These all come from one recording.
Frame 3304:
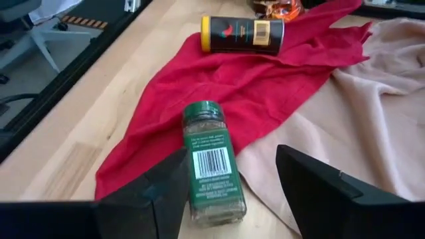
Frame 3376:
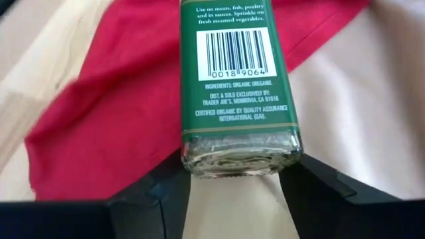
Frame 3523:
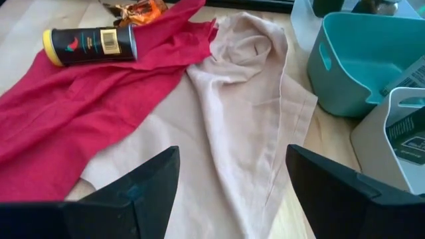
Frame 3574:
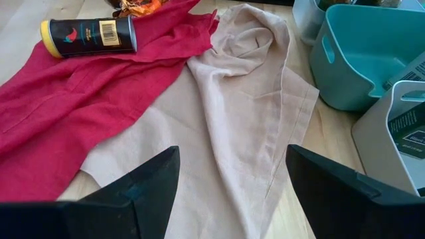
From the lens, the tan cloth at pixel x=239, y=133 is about twenty-seven centimetres away.
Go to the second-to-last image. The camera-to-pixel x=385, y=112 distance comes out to twenty-three centimetres.
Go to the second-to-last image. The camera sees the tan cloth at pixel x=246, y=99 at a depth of thirty centimetres.
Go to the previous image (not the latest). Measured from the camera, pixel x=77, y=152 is twenty-four centimetres away.
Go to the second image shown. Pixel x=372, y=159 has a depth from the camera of fifteen centimetres.
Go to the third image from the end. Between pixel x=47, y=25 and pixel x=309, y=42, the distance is twenty-three centimetres.
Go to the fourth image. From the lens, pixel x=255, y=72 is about thirty-two centimetres away.
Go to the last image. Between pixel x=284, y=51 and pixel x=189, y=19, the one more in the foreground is pixel x=284, y=51.
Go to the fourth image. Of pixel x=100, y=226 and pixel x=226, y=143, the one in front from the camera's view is pixel x=100, y=226.
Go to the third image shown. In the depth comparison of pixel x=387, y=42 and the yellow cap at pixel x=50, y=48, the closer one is the yellow cap at pixel x=50, y=48.
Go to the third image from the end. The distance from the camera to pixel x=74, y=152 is fourteen centimetres.
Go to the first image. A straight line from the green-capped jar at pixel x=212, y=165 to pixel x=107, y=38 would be twenty-eight centimetres long.
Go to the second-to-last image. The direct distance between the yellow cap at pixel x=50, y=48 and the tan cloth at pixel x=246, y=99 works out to twenty-six centimetres.
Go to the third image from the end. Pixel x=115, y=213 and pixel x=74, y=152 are thirteen centimetres apart.
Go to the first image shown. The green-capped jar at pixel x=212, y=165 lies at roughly seventeen centimetres from the camera.
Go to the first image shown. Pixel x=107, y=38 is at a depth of thirty-four centimetres.
